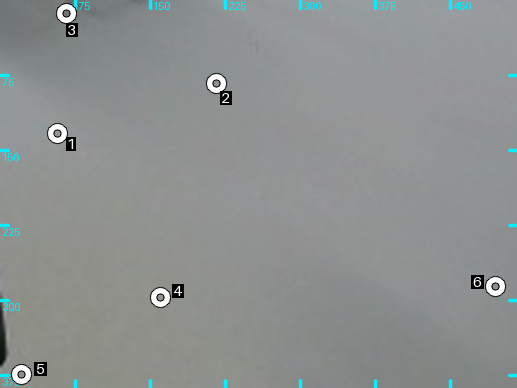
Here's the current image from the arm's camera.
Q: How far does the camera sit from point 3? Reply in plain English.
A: That's 14.2 inches.
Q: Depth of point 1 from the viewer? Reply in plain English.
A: Maybe 11.5 inches.
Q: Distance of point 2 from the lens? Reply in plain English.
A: Maybe 11.6 inches.
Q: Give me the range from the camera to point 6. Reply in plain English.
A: Around 8.0 inches.
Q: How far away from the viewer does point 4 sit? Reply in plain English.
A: I'd say 8.8 inches.
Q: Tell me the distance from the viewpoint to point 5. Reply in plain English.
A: Point 5 sits about 8.4 inches away.
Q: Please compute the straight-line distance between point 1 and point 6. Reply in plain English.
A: Around 7.8 inches, point to point.
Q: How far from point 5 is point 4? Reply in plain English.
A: approx 2.0 inches
